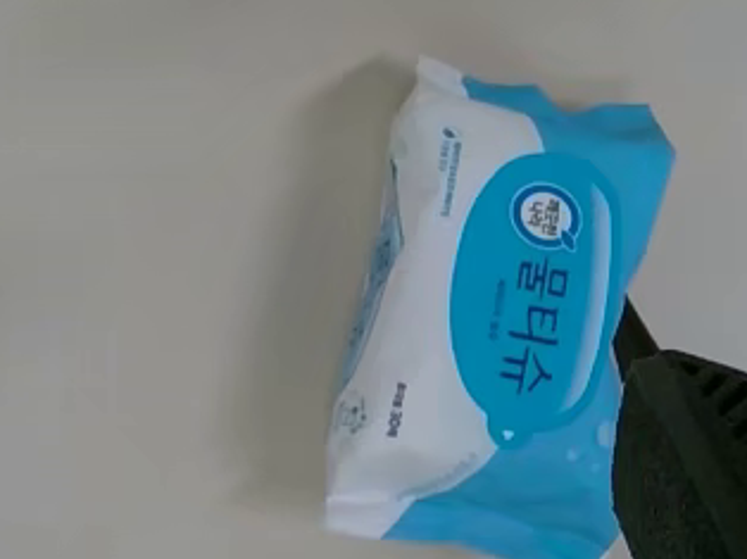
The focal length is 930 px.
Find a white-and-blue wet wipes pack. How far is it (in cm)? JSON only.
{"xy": [472, 436], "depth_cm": 24.6}
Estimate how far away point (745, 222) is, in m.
0.323
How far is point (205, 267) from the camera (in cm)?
28.8
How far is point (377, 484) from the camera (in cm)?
25.1
